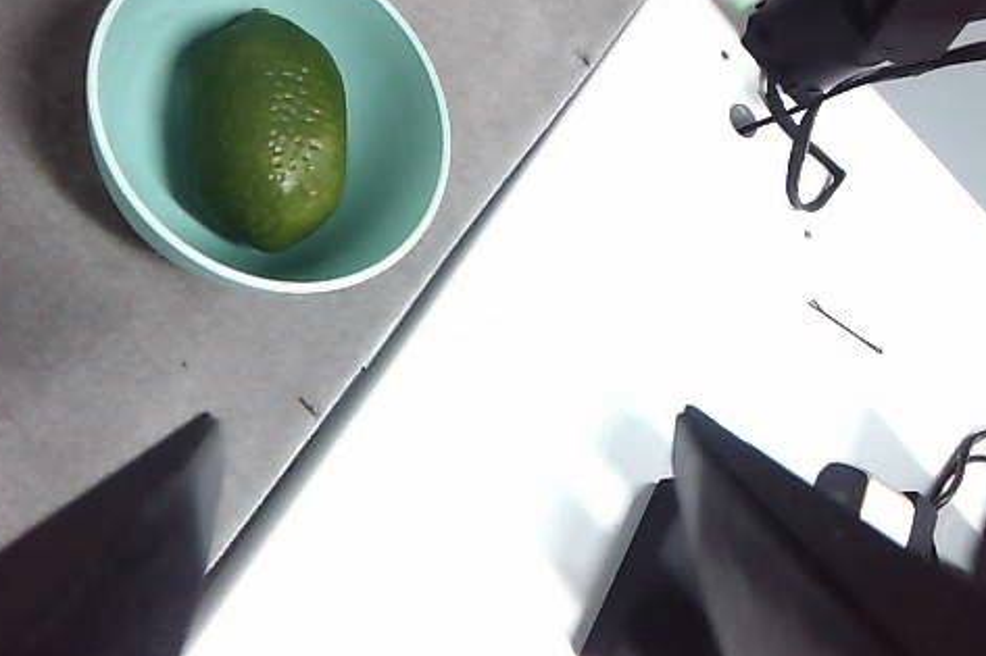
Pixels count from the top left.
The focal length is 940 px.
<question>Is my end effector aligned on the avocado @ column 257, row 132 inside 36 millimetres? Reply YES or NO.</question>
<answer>NO</answer>
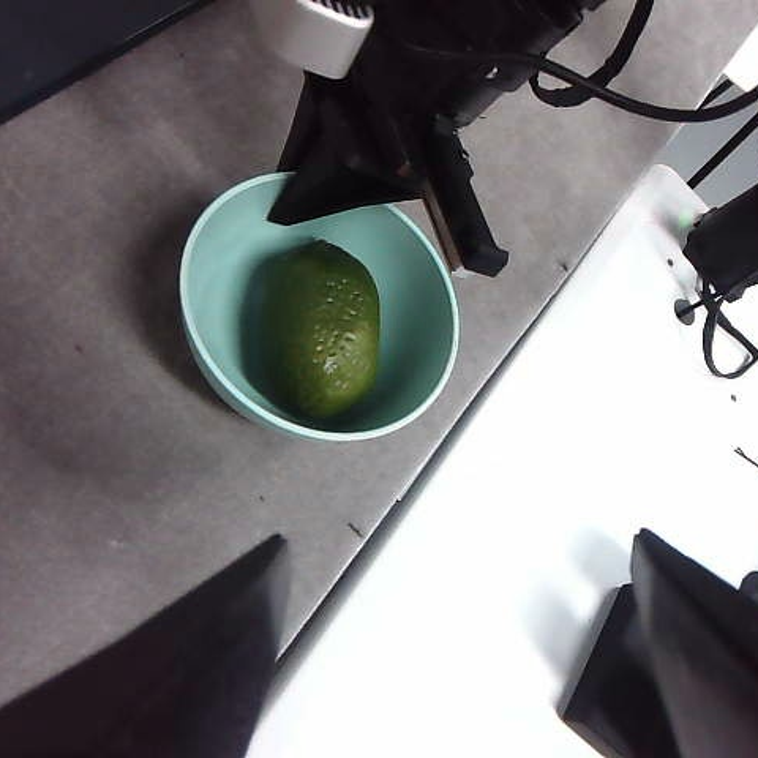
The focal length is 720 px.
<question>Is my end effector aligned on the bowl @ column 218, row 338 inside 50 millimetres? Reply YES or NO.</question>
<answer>NO</answer>
